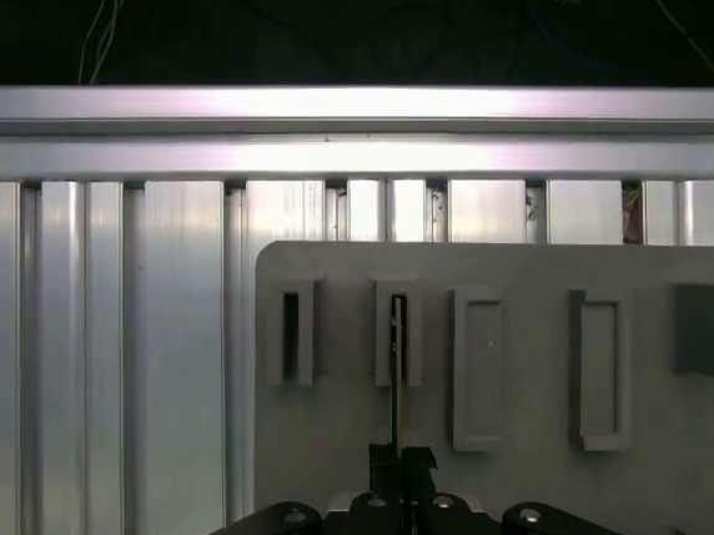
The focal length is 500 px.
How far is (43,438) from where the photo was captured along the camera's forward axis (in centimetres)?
19.2

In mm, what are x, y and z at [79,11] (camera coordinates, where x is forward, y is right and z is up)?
(1040, -579, 534)

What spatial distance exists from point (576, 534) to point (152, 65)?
114.8cm

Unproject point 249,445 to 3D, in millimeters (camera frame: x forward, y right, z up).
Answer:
(191, -42, -69)

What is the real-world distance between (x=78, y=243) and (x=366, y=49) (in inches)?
37.70

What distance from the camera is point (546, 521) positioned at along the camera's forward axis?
0.335 ft

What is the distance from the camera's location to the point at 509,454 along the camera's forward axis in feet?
0.608

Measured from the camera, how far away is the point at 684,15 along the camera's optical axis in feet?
3.445

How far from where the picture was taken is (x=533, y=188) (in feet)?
0.655

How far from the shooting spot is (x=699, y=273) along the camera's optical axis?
18.8 centimetres

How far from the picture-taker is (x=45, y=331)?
19.4cm

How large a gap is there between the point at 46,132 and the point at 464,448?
0.200 metres

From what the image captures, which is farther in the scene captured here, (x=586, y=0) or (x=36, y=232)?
(x=586, y=0)

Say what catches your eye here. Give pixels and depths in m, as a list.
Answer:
- slotted post [381, 336]: 0.173 m
- ribbed metal table [132, 344]: 0.195 m

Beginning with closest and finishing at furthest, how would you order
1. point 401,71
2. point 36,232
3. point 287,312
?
point 287,312, point 36,232, point 401,71

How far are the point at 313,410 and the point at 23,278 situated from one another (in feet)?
0.411

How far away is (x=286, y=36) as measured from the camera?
1033mm

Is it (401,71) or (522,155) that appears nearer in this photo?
(522,155)
